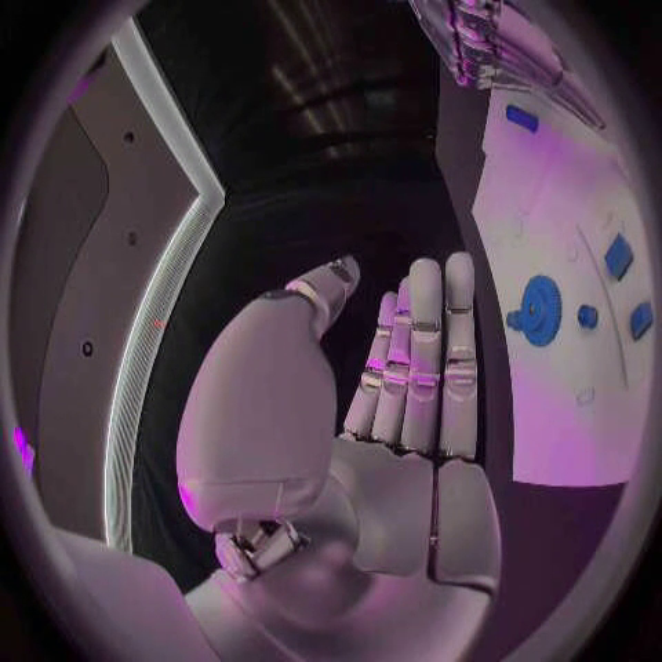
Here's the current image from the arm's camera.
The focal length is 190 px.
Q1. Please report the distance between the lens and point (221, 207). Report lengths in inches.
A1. I'd say 51.9 inches.

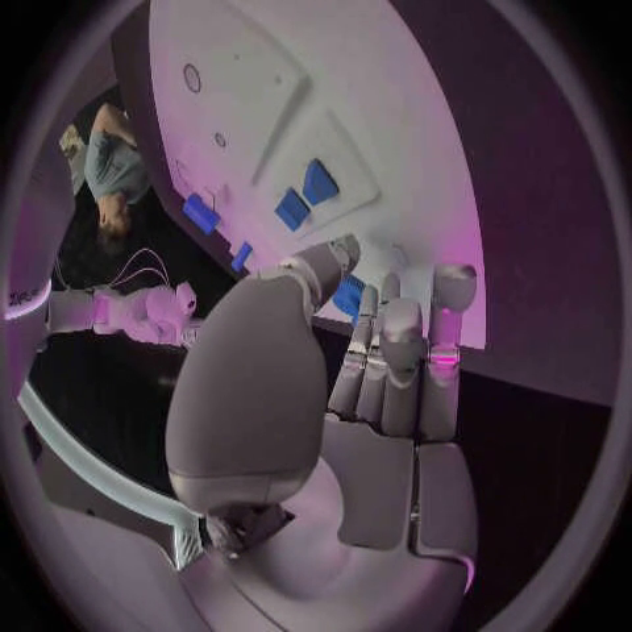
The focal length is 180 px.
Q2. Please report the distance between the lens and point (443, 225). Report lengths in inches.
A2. I'd say 3.4 inches.

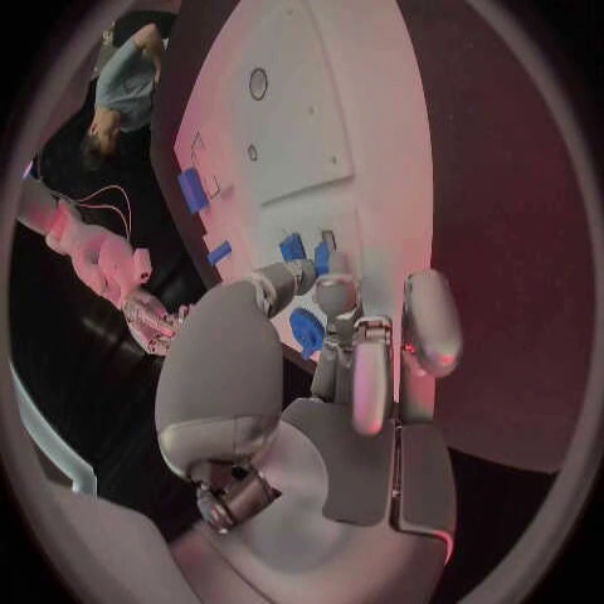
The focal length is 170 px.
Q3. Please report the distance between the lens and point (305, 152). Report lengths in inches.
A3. I'd say 4.1 inches.

